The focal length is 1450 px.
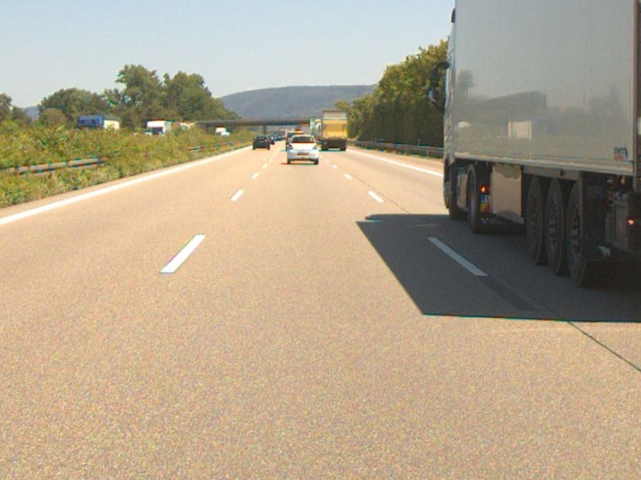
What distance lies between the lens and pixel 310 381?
9.06 meters

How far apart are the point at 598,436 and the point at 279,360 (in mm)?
3037

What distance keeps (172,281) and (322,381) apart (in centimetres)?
606

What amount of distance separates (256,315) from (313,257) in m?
5.87

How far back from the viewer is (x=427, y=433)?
25.2 ft

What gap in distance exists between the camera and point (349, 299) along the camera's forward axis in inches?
539

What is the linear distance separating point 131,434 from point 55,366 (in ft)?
7.16

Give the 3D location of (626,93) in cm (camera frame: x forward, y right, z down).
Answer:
(1256, 267, -122)

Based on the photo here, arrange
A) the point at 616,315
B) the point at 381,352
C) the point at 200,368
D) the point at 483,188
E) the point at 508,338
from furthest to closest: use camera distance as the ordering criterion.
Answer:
the point at 483,188
the point at 616,315
the point at 508,338
the point at 381,352
the point at 200,368

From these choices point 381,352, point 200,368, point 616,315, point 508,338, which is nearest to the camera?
point 200,368

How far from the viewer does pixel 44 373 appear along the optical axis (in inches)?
367

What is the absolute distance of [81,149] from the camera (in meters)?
48.7

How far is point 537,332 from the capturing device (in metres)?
11.4

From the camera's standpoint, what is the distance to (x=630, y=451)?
23.3 feet

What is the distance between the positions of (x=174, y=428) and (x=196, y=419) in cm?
25

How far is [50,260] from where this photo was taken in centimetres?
1754

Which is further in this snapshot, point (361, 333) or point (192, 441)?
point (361, 333)

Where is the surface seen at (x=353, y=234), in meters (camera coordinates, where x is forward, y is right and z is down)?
(22.60, 0.52, -0.09)

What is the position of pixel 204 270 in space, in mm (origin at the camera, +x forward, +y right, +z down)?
(16559, -1318, 323)

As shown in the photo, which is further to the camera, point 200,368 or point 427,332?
point 427,332

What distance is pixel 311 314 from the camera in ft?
40.7

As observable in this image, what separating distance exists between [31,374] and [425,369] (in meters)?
2.54

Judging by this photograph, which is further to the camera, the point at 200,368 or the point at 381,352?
the point at 381,352
